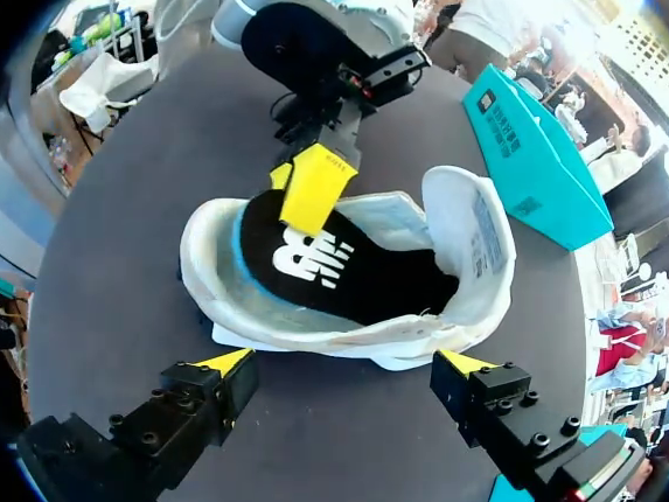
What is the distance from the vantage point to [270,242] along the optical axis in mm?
113

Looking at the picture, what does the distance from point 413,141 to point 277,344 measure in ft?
1.139

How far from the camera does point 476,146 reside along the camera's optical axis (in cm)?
39.9

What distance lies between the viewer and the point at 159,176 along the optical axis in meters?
0.225

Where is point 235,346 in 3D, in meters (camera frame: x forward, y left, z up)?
(0.179, 0.082, -0.077)

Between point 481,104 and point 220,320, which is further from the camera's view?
point 481,104

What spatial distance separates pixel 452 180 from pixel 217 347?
0.205m

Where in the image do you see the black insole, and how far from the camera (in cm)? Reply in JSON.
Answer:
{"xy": [341, 270], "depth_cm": 13.5}

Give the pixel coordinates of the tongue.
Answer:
(469, 239)

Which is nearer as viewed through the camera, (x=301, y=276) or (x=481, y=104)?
(x=301, y=276)

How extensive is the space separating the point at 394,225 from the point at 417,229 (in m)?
0.014

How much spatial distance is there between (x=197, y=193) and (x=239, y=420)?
224 millimetres

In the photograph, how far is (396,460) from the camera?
0.166 m

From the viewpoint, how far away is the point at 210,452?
0.137 meters

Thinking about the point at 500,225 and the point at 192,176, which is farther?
the point at 192,176

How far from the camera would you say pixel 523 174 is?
0.285 metres

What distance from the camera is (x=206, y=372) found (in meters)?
0.068

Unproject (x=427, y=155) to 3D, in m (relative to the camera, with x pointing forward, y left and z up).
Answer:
(0.336, -0.140, 0.147)

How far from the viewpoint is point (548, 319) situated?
10.97 inches
